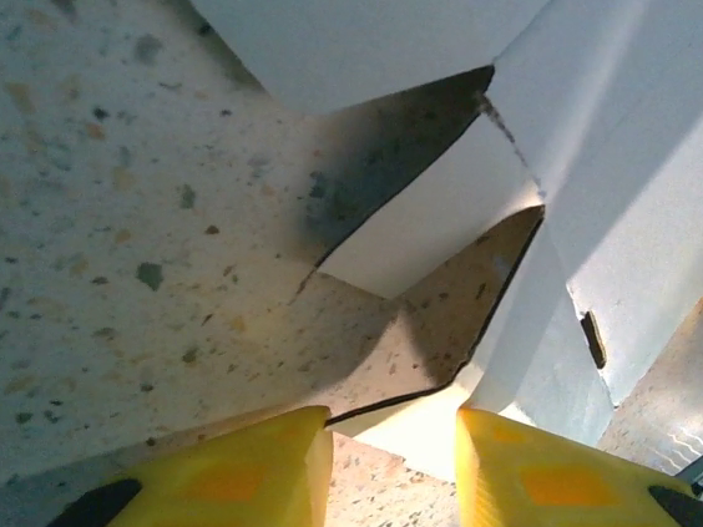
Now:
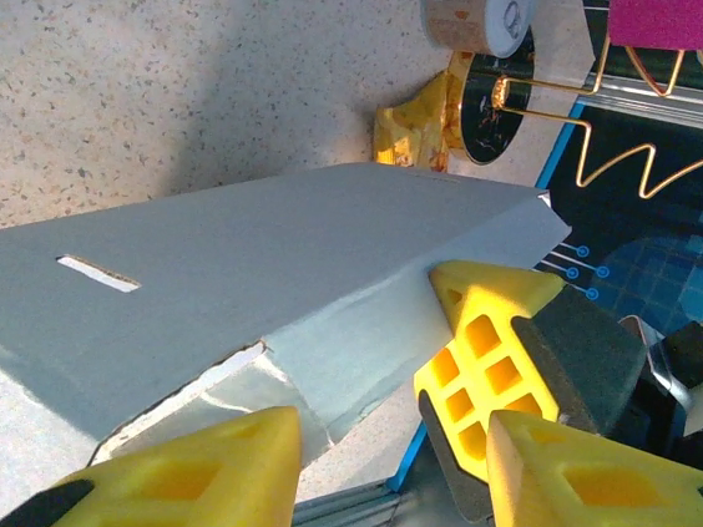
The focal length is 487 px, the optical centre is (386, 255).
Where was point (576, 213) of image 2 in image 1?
out of view
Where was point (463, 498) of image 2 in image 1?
moved
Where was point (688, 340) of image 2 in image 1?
moved
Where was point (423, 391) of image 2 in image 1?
moved
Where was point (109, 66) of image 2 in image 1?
out of view
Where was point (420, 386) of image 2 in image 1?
moved
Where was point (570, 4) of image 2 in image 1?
out of view
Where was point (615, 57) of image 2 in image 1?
out of view
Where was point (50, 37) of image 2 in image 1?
out of view
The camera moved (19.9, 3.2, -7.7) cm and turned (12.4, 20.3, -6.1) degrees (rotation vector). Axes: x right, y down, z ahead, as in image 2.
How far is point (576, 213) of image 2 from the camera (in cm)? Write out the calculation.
Match in image 1: out of view, so can't triangulate
Depth by eye ≈ 76.2 cm
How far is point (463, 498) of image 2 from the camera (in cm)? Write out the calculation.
Match in image 1: it moved, so can't triangulate
Depth by eye ≈ 13.7 cm
